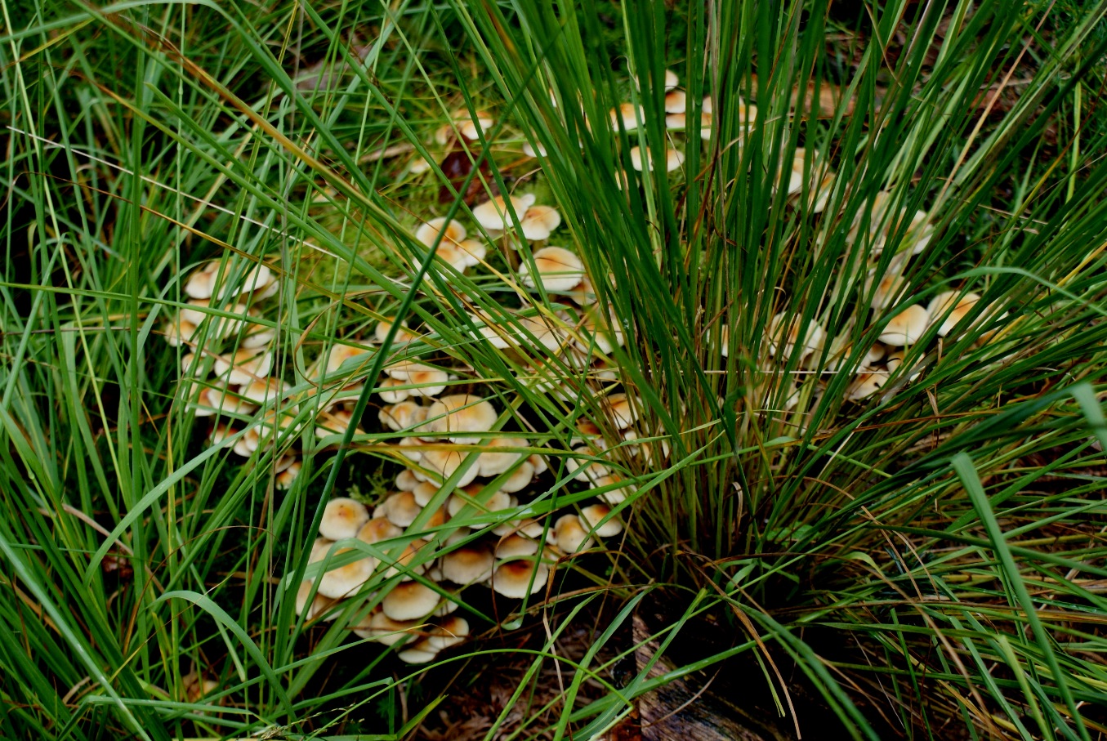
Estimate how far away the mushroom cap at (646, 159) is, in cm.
142.0
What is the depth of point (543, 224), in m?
1.343
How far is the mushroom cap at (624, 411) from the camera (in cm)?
122.0
